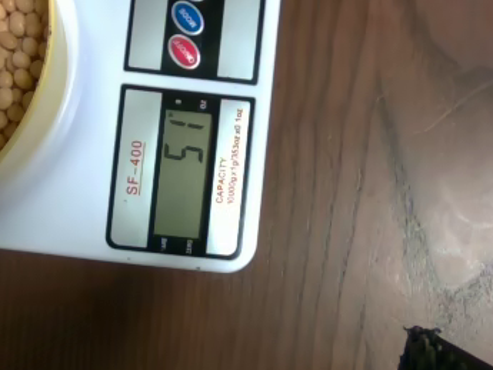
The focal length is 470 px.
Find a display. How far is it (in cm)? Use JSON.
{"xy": [183, 167], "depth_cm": 19.5}
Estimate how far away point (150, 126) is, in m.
0.196
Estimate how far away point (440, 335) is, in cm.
19.6
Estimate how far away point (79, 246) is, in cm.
19.4
